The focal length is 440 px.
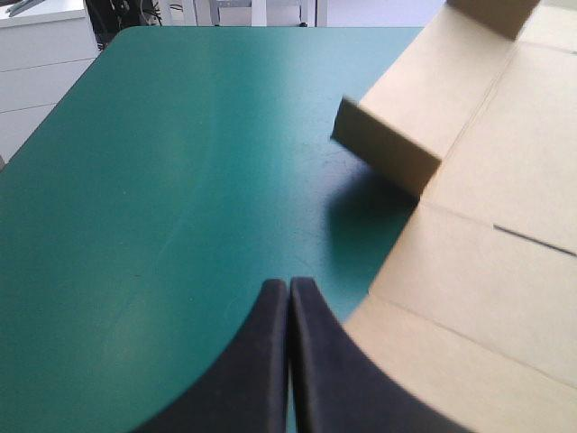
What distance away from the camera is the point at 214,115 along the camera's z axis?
520 millimetres

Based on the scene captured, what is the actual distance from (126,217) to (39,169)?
128 mm

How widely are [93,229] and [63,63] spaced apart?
1.333 metres

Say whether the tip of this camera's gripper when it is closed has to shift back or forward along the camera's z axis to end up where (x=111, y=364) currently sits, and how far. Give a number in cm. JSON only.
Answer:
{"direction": "forward", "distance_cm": 16.6}

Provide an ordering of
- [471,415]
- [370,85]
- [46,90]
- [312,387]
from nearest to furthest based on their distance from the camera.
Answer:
1. [312,387]
2. [471,415]
3. [370,85]
4. [46,90]

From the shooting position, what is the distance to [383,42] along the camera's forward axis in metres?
0.672

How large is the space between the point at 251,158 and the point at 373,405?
0.398 metres

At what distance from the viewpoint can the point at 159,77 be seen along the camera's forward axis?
59.6 centimetres

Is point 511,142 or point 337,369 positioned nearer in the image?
point 337,369

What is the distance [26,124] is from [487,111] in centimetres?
156.8

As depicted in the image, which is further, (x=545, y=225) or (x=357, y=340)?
(x=545, y=225)

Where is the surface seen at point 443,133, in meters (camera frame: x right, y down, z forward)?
(0.128, -0.050, 0.362)

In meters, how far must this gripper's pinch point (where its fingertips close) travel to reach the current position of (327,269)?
0.226

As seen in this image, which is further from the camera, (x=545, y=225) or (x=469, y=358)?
(x=545, y=225)

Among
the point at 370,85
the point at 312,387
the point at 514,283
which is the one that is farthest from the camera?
the point at 370,85

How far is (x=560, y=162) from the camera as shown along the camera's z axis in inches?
17.40

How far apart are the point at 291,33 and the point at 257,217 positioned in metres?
0.422

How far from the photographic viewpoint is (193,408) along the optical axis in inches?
2.53

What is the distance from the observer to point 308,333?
88 millimetres

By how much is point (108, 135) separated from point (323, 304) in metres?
0.446

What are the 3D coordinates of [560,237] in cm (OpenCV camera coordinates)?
(22.3, 3.5, 36.5)

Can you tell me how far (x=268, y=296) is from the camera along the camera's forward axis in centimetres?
10.4

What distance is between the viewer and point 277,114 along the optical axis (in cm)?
52.0

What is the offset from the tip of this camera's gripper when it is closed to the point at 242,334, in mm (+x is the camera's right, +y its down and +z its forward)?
(-10, -4, -32)

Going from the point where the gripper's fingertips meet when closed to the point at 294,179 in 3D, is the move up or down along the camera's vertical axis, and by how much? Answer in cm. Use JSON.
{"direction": "up", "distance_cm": 4.5}

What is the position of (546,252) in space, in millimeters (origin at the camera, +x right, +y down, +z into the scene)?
(205, 45, 353)

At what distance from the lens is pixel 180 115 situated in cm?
52.0
